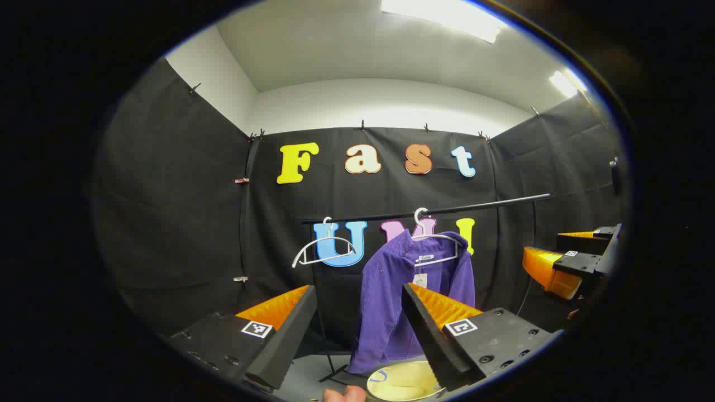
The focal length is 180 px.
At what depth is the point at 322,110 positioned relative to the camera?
1.62m

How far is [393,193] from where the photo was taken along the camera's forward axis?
1.10 m

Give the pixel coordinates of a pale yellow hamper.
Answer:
[402, 384]

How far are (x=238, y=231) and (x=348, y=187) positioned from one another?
0.78 meters

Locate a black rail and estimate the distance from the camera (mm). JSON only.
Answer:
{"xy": [447, 210], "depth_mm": 484}

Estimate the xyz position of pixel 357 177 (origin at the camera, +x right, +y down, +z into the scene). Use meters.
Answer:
(0.008, -0.185, 1.116)

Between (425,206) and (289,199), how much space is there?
863mm

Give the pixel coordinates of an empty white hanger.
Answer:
(324,251)

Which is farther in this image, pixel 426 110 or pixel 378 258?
pixel 426 110

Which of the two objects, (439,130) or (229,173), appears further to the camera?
(439,130)

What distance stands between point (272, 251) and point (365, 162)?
88.5 cm

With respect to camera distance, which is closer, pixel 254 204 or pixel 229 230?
pixel 229 230

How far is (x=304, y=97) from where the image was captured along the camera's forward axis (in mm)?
1661

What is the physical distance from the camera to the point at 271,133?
1190 millimetres

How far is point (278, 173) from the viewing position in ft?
3.59

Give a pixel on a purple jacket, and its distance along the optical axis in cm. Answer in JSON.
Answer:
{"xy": [391, 296], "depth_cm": 43.3}

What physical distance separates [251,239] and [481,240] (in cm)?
154.6

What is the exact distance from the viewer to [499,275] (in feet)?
2.93

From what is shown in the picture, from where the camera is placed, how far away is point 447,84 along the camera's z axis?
5.703 ft

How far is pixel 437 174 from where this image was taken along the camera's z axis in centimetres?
112.8

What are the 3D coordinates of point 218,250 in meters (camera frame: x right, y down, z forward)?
(-0.755, 0.295, 0.731)
